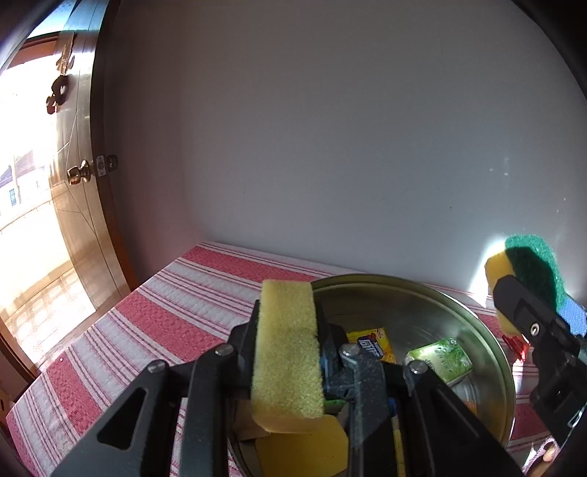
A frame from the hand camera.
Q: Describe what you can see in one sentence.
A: A yellow sponge is between your black gripper jaws in front of a metal bowl of small items on a red-and-white striped cloth, with another black gripper holding a green and yellow sponge on the right and an open door on the left.
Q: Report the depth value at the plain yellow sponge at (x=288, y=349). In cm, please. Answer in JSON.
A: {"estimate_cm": 8.7}
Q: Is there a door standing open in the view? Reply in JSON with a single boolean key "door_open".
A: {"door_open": true}
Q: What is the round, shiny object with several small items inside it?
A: It is a metal bowl.
